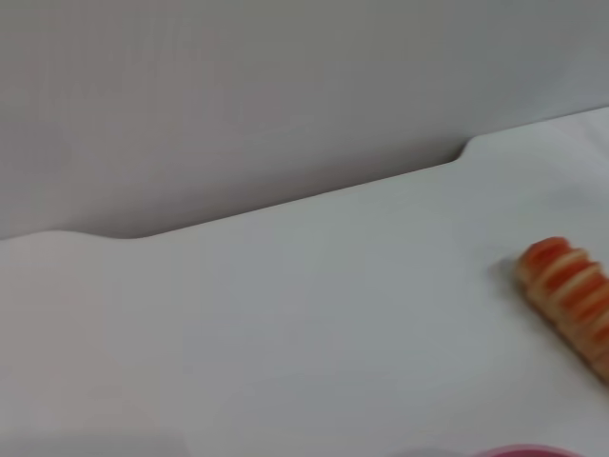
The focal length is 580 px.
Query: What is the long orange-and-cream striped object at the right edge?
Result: It looks like a piece of food, possibly a scored sausage or a toy version of one.
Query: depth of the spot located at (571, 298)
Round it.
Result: Approx. 40 cm
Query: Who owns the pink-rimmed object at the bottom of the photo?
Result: The photo can't tell us that.
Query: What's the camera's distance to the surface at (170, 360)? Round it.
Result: Approx. 33 cm
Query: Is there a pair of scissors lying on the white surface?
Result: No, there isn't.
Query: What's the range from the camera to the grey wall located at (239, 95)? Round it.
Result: Approx. 38 cm
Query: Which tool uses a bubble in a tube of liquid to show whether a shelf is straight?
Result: A spirit level uses a bubble to show whether a surface is level.
